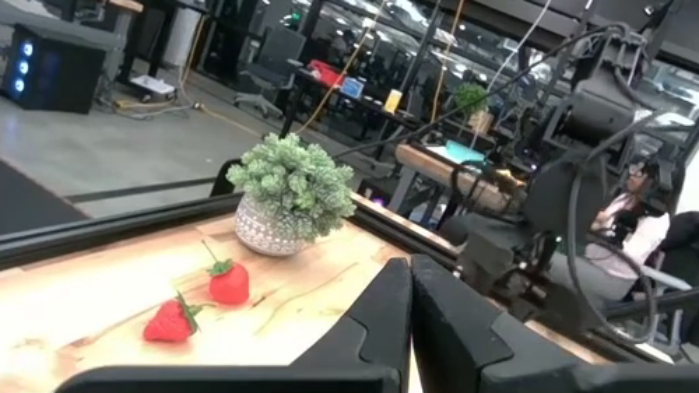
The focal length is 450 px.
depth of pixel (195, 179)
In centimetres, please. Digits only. 287.8
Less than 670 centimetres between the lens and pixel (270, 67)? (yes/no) Yes
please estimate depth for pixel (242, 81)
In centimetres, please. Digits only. 489.3
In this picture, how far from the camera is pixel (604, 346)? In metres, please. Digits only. 0.683
